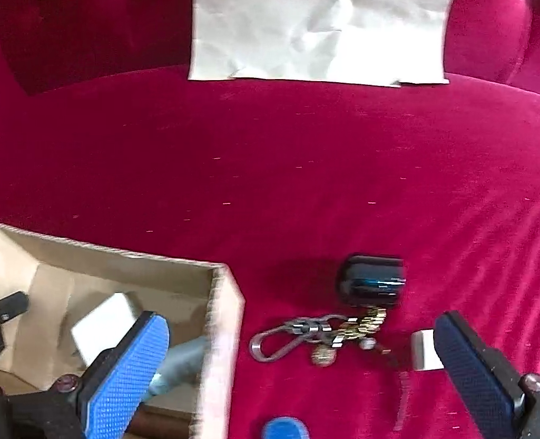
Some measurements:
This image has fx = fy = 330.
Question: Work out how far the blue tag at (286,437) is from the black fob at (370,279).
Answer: 11.7 cm

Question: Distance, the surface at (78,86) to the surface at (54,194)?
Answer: 21.3 cm

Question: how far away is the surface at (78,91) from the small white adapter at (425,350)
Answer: 51.2 cm

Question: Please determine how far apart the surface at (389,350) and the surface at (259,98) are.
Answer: 26.9 cm

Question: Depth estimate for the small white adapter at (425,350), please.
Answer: 17.6 cm

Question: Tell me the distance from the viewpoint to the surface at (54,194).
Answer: 28.7 cm

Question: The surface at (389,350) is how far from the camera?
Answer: 19.7 cm

